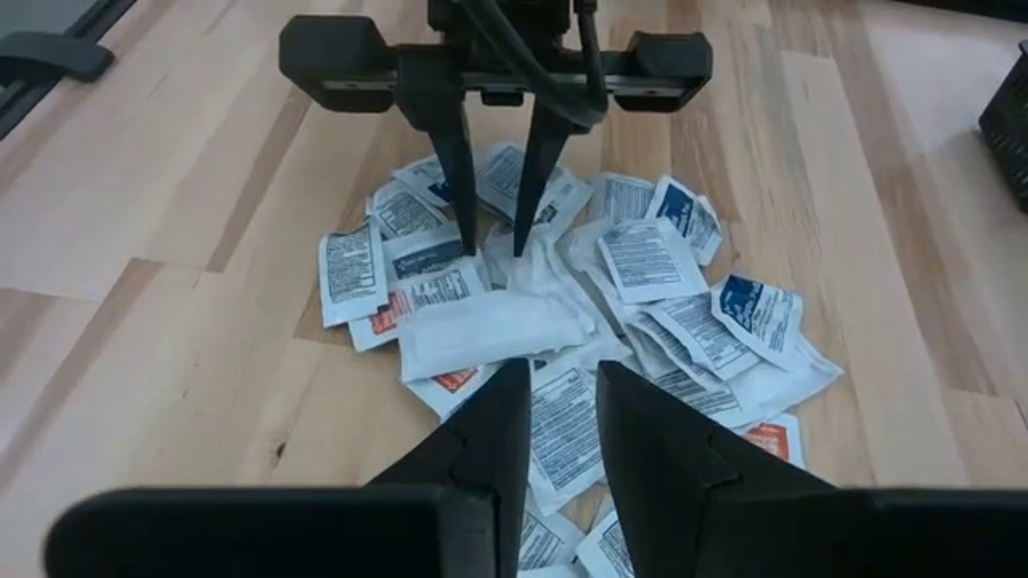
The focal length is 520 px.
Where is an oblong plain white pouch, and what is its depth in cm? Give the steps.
Pixel: (489, 334)
Edge pixels: (400, 346), (568, 311)
Span in pixels = sqrt((568 - 400)**2 + (346 - 311)**2) = 172 px
True span ~ 7.8 cm
Distance = focal length * true span / span in pixels = 520 * 7.8 / 172 = 23.6 cm
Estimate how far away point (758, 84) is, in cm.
36.8
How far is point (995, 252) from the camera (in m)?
0.305
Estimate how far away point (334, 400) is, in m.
0.217
